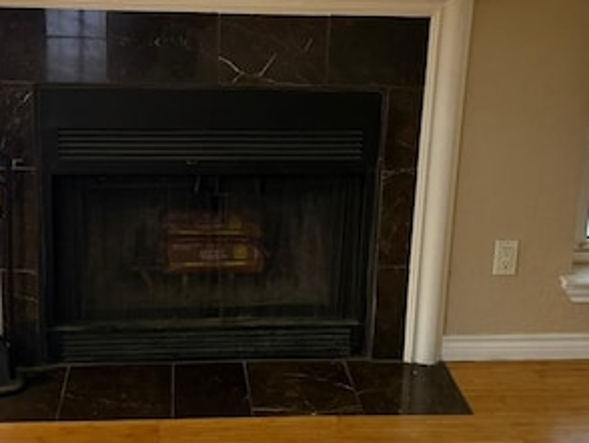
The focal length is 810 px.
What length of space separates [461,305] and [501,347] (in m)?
0.21

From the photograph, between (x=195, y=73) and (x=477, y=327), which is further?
(x=477, y=327)

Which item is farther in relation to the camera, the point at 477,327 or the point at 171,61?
the point at 477,327

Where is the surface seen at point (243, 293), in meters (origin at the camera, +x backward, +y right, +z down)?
(-2.58, -0.16, 0.22)

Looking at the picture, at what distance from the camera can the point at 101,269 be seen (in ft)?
8.12

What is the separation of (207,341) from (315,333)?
1.12 feet

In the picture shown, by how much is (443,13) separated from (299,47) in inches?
16.5

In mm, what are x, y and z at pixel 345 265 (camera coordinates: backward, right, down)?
(-2566, 157, 133)

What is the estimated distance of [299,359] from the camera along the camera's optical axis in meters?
2.60

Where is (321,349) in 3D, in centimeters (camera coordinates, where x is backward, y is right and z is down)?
(-261, 8, 40)

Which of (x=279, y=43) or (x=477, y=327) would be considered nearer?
(x=279, y=43)

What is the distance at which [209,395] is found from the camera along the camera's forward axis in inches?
94.4

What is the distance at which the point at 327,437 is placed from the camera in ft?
7.43

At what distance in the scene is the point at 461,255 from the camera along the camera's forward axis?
2548mm

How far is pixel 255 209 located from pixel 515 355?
3.19 ft

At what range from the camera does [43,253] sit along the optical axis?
7.72 feet

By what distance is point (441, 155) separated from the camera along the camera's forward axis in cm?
239

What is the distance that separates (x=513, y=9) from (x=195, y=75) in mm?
936

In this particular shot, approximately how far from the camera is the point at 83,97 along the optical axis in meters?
2.20

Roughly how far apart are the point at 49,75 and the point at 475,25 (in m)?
1.22

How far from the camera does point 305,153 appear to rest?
7.76 feet
